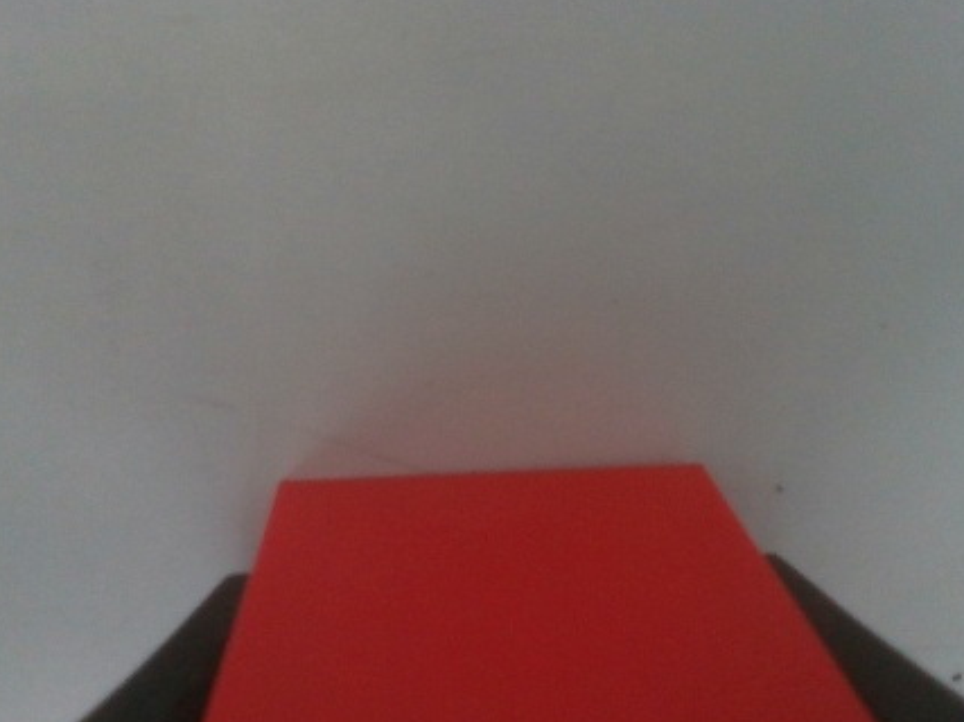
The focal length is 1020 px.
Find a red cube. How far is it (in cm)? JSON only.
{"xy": [522, 632], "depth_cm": 8.9}
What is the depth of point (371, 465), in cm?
11.4
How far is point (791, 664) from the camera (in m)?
0.089
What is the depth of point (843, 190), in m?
0.109
